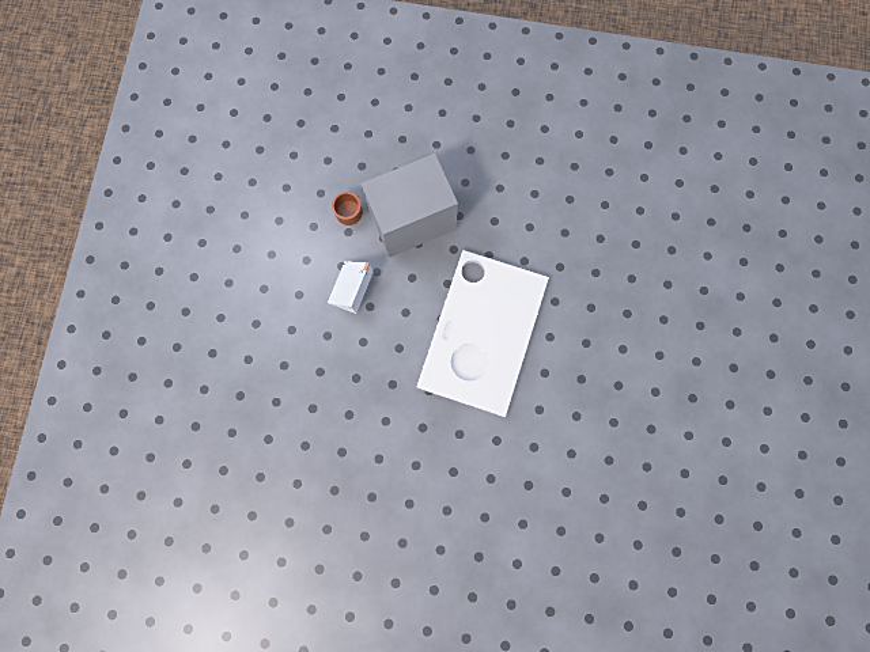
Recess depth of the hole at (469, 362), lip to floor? 0.8 cm.
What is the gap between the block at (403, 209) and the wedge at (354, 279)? 2.4 cm.
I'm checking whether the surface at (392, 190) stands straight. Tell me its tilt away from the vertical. 90 deg.
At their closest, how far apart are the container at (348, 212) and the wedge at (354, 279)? 4.1 cm.
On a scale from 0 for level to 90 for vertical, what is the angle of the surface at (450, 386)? 0 deg.
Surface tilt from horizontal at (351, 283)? 49 deg.
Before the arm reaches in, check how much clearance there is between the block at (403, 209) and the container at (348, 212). 0.7 cm.
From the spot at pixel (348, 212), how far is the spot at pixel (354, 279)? 8.5 cm.
